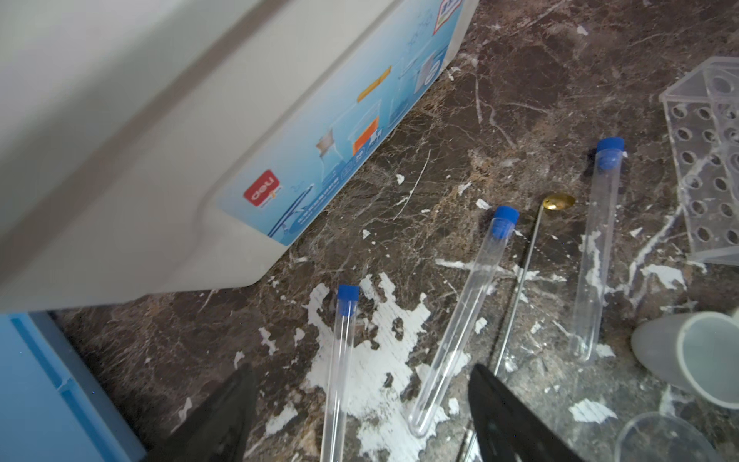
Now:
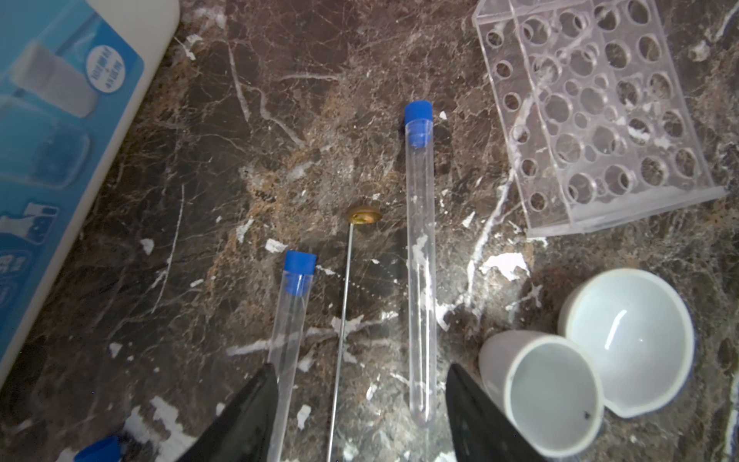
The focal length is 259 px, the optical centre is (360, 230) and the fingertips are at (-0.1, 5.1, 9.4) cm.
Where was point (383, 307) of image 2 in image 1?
[555, 271]
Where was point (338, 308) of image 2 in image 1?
[520, 260]
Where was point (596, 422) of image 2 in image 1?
out of view
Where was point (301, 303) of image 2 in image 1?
[498, 246]
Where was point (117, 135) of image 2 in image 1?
[406, 113]
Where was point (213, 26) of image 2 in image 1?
[469, 64]
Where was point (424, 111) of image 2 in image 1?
[618, 144]
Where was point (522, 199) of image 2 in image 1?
[688, 229]
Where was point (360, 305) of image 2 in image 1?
[537, 263]
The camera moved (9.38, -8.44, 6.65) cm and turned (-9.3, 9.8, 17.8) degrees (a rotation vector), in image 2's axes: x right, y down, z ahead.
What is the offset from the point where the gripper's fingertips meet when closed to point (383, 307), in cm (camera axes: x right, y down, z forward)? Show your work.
Same point in image 1: (555, 271)
Lens distortion: small
With the camera's turn undone = (555, 271) rotated by (9.3, -9.8, -17.8) degrees = (491, 178)
Disparity in y = 178 - 307 = -129 px
Pixels from centre = 178 - 230 = -52 px
Depth = (focal length * move down - pixels from centre * move ahead) / disparity = (259 * (-8.44) - (-52) * 6.65) / (-129) = (-2185.96 - (-345.8)) / (-129) = -1840.16 / (-129) = 14.3 cm
Right of the camera ≈ 1.3 cm
Down from the camera ≈ 4.0 cm
Offset = (right, down, depth) - fingertips = (1.3, 4.0, 14.3) - (-0.1, 5.1, 9.4) = (1.4, -1.1, 4.9) cm
Between the fingers? no
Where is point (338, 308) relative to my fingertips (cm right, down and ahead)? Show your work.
Same point in image 1: (520, 260)
Lens distortion: small
With the camera's turn undone = (520, 260) rotated by (9.3, -9.8, -17.8) degrees = (461, 178)
Disparity in y = 178 - 308 = -130 px
Pixels from centre = 178 - 230 = -52 px
Depth = (focal length * move down - pixels from centre * move ahead) / disparity = (259 * (-8.44) - (-52) * 6.65) / (-130) = (-2185.96 - (-345.8)) / (-130) = -1840.16 / (-130) = 14.2 cm
Right of the camera ≈ -1.2 cm
Down from the camera ≈ 4.0 cm
Offset = (right, down, depth) - fingertips = (-1.2, 4.0, 14.2) - (-0.1, 5.1, 9.4) = (-1.1, -1.1, 4.8) cm
Between the fingers? no
